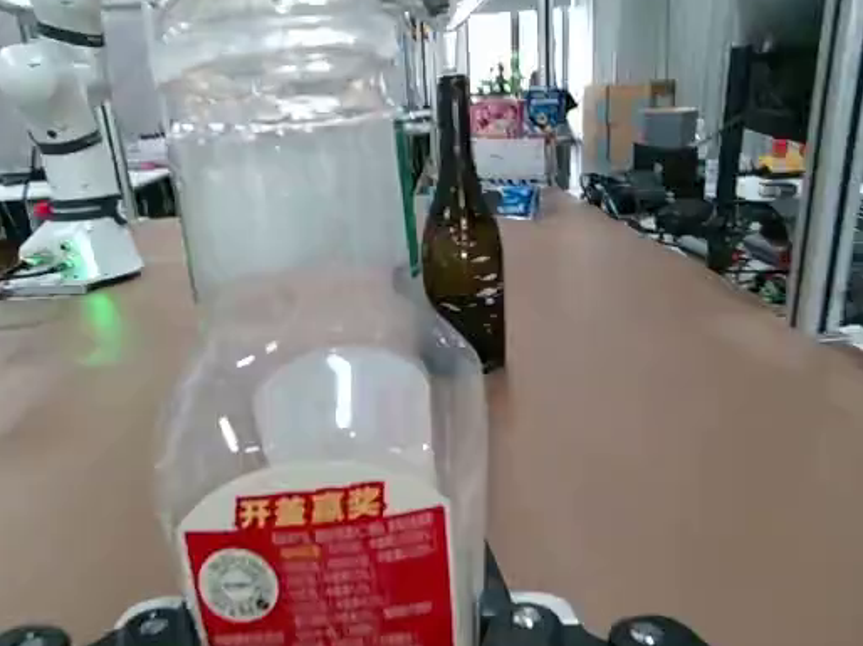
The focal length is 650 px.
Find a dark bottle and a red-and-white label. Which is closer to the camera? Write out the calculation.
Dark bottle: at (460, 237), depth ≈ 63.2 cm
Red-and-white label: at (326, 588), depth ≈ 10.1 cm
Compare the depths: 10.1 < 63.2
Closer to the camera: red-and-white label
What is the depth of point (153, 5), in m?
0.104
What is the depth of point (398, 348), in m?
0.107
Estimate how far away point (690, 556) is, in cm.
39.9
